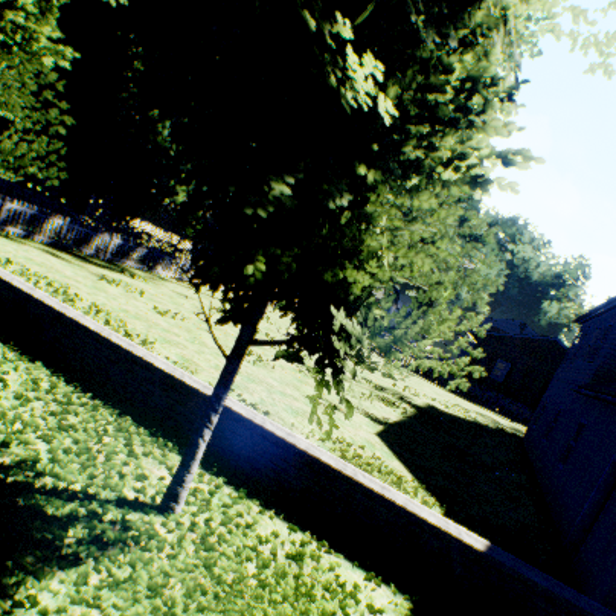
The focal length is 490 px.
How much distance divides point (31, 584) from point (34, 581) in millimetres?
57

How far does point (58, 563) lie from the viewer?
3.87m

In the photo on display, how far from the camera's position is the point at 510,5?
4.45m

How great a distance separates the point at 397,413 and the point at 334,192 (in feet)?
46.9

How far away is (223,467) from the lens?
22.3ft

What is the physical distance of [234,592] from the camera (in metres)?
4.25

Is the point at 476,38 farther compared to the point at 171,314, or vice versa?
the point at 171,314

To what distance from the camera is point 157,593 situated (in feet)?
12.8

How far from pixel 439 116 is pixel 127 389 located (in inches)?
244

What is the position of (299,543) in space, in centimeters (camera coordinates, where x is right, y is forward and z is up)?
(-10, 555, -285)

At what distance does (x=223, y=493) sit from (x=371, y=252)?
3.60m

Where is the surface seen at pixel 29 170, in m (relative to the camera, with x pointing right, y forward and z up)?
(-4.43, 8.40, 2.13)

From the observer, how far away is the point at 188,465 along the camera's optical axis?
512 cm

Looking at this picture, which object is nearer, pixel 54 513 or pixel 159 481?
pixel 54 513

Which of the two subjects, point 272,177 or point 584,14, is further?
point 584,14

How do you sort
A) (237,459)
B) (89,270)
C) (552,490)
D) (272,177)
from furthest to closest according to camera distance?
(89,270)
(552,490)
(237,459)
(272,177)

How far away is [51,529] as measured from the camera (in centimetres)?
416

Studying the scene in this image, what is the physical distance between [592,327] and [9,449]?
2249 centimetres

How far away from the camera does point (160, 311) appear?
16314 millimetres

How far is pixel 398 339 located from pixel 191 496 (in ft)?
10.4

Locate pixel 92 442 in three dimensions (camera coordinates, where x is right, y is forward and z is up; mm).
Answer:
(-2689, 6064, -1716)

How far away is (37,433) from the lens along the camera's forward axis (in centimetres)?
573

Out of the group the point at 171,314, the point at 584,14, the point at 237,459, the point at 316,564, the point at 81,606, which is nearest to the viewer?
the point at 81,606
